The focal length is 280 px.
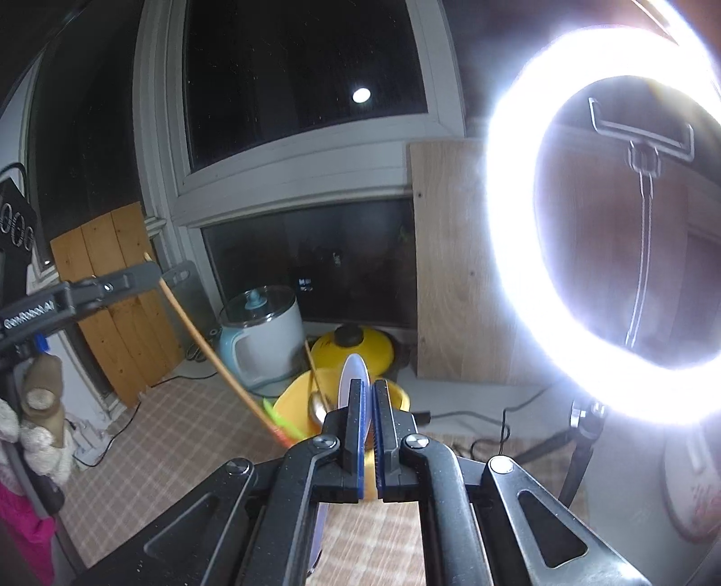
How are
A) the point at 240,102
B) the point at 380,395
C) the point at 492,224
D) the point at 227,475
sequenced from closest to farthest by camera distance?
the point at 227,475 < the point at 380,395 < the point at 492,224 < the point at 240,102

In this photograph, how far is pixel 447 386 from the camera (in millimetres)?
477

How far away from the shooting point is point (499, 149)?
152mm

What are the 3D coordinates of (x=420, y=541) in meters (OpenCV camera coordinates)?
(0.069, 0.274, 0.244)

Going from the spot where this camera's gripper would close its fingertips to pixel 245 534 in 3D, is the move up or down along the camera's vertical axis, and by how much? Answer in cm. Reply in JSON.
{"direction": "down", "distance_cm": 1.9}

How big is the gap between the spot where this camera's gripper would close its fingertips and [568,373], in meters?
0.168

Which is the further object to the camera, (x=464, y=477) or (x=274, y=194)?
(x=274, y=194)

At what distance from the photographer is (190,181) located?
21.01 inches

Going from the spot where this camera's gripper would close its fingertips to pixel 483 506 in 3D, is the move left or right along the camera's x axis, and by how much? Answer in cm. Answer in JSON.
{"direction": "right", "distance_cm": 3.2}

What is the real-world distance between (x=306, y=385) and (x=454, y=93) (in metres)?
0.481

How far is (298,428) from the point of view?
12.46 inches

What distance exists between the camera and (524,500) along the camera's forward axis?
0.051 metres

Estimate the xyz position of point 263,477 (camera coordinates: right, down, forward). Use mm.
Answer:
(-29, 48, 67)

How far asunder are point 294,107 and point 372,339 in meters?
0.466

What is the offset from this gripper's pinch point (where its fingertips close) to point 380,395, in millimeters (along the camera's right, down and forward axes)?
(6, -3, -18)

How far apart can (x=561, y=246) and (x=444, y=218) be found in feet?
0.632

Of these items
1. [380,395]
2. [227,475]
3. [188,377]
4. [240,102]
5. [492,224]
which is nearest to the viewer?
[227,475]

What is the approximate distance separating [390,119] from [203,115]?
1.557 feet

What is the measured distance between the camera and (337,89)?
0.376 metres

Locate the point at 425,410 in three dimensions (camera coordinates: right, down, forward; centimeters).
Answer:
(9.8, 15.4, 41.1)

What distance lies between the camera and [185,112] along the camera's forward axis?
1.511 feet

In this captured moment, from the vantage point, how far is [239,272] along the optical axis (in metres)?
0.706

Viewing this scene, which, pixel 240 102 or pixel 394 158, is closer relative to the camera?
pixel 394 158

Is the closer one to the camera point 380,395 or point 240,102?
point 380,395

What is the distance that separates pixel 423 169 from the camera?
367 mm

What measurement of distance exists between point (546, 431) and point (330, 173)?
563 mm

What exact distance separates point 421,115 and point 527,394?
1.659ft
